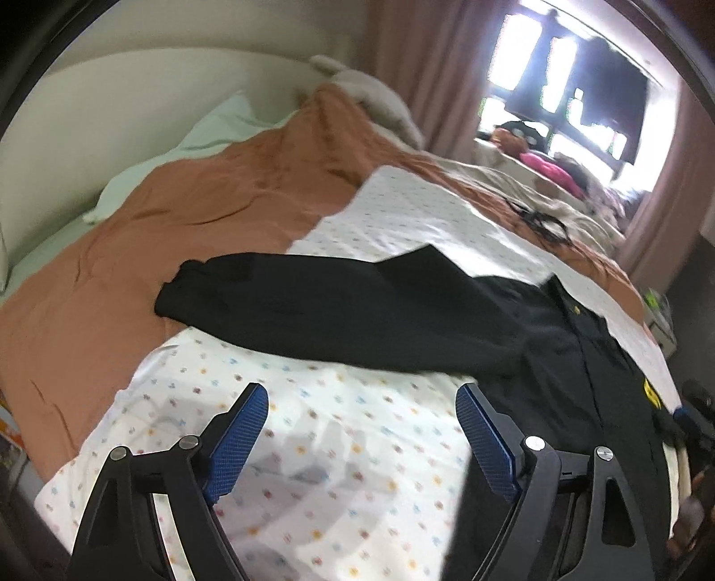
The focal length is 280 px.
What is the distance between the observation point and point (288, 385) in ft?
0.790

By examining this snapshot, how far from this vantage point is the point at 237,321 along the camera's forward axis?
0.898 feet

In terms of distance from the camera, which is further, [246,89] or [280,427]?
[246,89]

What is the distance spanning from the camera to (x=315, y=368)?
0.865 feet

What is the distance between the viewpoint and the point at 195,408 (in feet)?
0.642

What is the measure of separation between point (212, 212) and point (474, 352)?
1.596 ft

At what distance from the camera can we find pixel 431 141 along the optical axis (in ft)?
4.136

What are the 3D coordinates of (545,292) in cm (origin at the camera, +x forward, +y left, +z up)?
(50.9, -41.6, 4.3)

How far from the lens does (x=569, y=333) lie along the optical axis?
0.428m

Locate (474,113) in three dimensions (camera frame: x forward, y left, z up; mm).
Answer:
(1066, -605, 1039)

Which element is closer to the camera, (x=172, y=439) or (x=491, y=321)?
(x=172, y=439)

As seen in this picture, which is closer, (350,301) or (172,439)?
(172,439)

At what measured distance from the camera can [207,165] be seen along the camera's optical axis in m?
0.457

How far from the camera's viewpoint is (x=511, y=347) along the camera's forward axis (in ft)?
1.064

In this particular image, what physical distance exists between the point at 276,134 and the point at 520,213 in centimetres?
77.6

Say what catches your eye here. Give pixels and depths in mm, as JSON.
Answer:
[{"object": "pale green pillow", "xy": [201, 134], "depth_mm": 551}, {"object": "orange bedcover", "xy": [188, 215], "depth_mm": 410}]

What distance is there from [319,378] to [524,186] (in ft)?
4.240

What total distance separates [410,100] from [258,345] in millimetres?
1513
